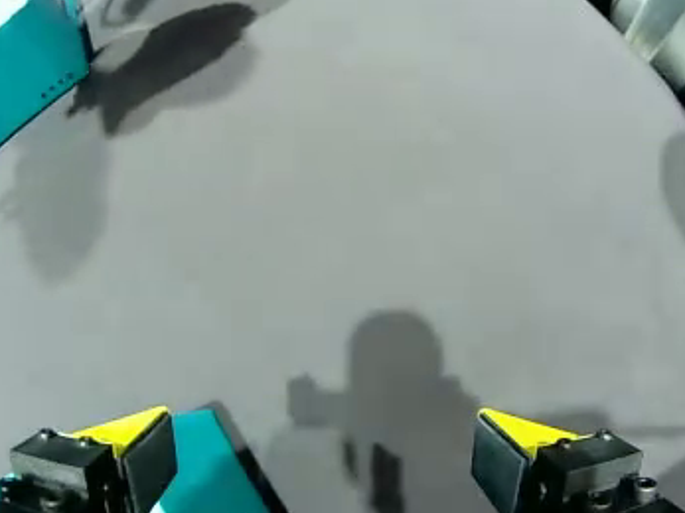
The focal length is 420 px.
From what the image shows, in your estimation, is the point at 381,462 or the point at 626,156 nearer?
the point at 381,462

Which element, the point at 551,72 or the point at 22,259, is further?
the point at 551,72

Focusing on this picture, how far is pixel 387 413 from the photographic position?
0.979 feet

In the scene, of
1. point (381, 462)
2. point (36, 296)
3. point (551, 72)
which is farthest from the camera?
point (551, 72)

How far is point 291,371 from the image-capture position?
0.309m

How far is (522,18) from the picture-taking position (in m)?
0.403

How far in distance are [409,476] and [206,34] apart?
48.3 cm

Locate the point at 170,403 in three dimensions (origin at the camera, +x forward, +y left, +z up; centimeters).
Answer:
(30.4, 14.0, -11.9)

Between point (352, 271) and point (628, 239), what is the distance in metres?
0.263

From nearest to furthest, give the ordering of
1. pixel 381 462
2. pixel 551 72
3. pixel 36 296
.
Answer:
pixel 381 462 < pixel 36 296 < pixel 551 72

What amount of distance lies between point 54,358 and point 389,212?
337 millimetres

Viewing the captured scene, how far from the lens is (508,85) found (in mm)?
375

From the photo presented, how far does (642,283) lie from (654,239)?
0.050 meters

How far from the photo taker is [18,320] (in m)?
0.327

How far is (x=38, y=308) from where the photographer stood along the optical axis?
0.330 metres

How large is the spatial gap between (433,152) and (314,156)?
0.104 m

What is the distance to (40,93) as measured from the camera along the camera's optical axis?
0.375 meters

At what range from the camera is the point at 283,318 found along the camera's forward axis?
32.1cm

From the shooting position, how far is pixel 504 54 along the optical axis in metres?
0.387

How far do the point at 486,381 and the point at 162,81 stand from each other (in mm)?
427

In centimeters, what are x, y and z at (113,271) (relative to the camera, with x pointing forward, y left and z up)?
(33.7, 20.6, -1.2)

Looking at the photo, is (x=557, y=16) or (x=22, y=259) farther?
(x=557, y=16)

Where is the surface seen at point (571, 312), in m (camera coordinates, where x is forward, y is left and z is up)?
(0.312, -0.193, -0.046)
